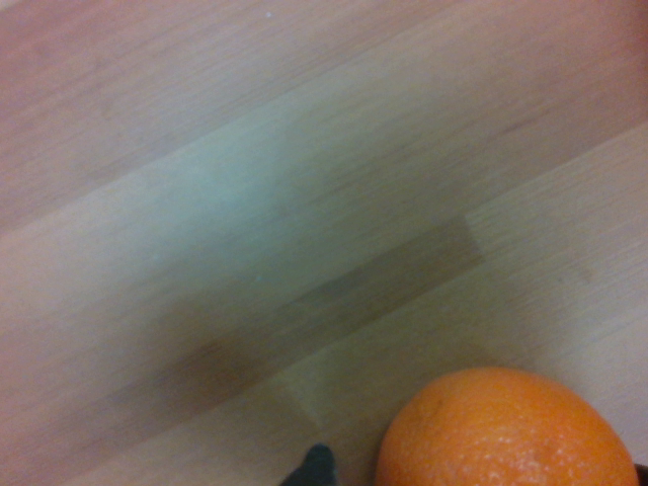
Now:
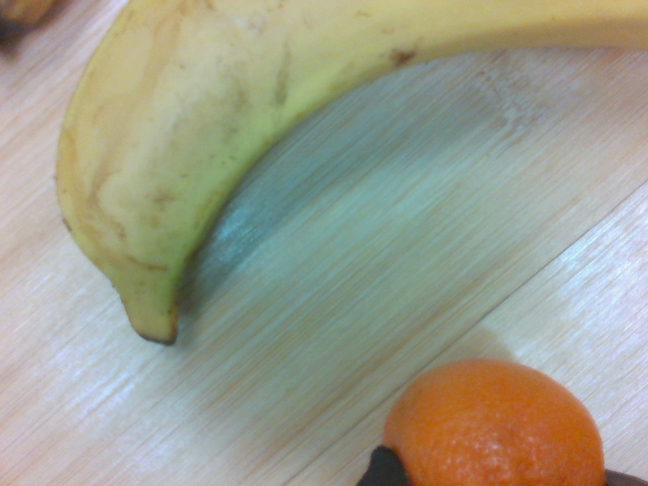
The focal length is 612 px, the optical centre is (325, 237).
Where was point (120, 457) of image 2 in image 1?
out of view
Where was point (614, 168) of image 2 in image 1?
out of view
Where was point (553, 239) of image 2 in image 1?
out of view
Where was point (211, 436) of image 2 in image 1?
out of view
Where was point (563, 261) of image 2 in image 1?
out of view
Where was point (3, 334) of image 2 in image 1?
out of view
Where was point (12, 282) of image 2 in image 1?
out of view
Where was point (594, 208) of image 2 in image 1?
out of view
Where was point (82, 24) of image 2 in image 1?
out of view
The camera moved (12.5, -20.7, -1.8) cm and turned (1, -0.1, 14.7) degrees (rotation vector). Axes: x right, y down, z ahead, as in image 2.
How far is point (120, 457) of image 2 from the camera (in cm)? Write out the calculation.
In image 1: out of view, so can't triangulate
Depth ~ 14.8 cm
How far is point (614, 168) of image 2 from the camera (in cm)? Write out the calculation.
In image 1: out of view, so can't triangulate
Depth ~ 14.6 cm
